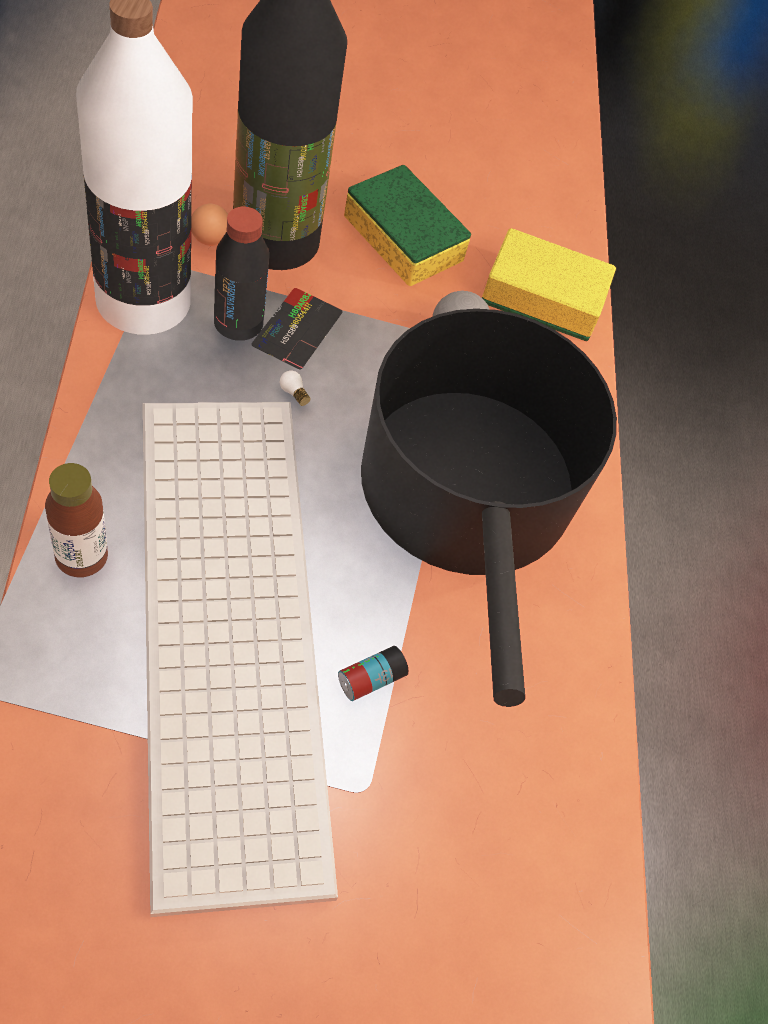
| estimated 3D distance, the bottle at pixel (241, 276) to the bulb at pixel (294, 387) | 0.108 meters |
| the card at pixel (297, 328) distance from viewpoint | 1.098 meters |
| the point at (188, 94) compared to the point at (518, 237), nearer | the point at (188, 94) |
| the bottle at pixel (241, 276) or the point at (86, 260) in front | the bottle at pixel (241, 276) |
